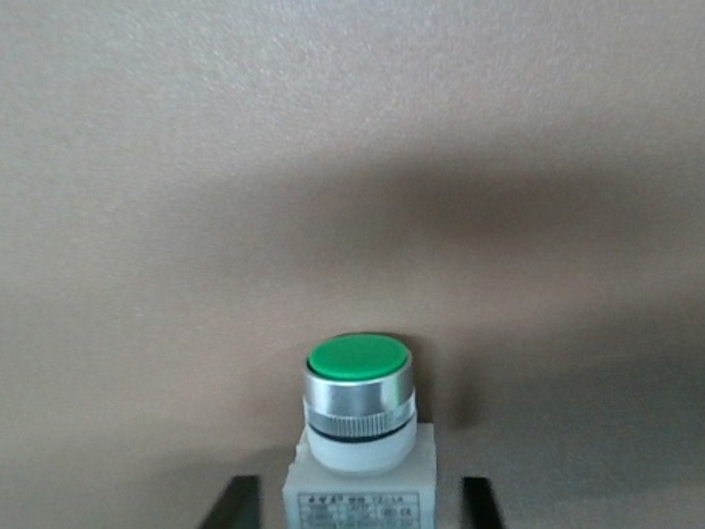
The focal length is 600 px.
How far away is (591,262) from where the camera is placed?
15.1 centimetres

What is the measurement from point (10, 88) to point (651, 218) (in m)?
0.163

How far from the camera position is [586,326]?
6.14 inches

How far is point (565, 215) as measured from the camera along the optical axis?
5.84 inches

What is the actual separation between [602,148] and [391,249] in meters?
0.058

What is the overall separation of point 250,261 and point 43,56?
0.069 m

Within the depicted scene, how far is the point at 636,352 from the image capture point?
0.156 m

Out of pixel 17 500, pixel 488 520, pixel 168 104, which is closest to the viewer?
pixel 488 520

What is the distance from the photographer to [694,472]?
165 millimetres

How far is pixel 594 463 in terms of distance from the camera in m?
0.167

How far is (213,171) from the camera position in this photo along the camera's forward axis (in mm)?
155

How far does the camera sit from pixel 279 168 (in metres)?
0.153

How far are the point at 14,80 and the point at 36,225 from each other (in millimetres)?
36

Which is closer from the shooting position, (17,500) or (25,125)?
(25,125)

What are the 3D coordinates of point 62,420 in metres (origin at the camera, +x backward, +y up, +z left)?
(-0.181, -0.046, 0.085)

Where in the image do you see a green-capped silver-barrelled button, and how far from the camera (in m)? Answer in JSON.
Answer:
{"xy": [358, 469], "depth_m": 0.144}

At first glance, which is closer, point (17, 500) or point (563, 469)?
point (563, 469)

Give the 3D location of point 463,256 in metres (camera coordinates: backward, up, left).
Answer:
(-0.154, 0.002, -0.029)
